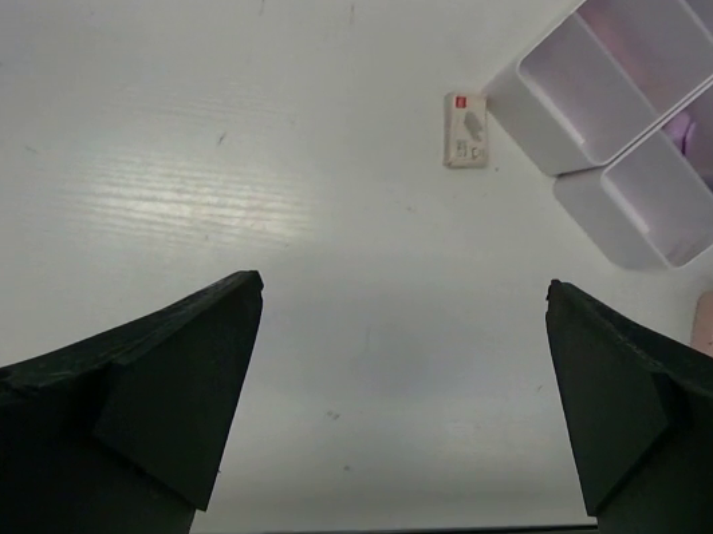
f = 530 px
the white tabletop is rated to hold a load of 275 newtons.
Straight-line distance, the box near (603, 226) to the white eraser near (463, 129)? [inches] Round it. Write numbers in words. five inches
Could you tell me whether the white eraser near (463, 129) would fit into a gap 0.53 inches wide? no
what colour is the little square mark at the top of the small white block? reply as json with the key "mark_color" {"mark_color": "red"}
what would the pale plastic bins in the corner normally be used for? storing small items
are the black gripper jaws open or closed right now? open
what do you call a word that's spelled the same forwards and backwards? it's called a palindrome.
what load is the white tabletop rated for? 275 newtons
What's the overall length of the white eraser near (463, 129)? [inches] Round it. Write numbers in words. two inches
